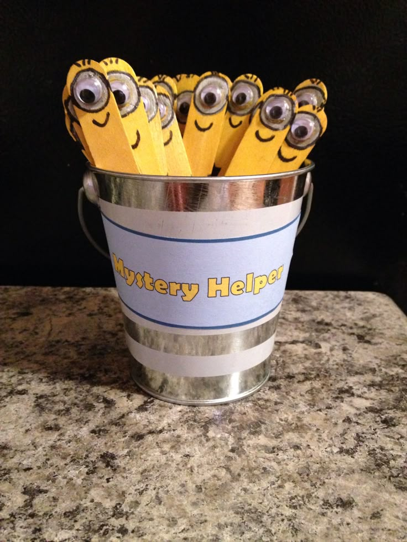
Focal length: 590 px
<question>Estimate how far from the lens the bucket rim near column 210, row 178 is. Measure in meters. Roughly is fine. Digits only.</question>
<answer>0.26</answer>
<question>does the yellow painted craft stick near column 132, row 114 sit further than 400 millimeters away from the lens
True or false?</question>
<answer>False.</answer>
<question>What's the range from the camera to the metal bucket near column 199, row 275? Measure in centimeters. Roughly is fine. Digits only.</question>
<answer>27</answer>
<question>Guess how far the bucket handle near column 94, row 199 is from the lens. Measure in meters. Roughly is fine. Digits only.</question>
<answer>0.30</answer>
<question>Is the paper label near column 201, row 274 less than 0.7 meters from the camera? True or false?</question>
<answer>True.</answer>
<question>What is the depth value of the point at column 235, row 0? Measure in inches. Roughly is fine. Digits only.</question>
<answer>15</answer>
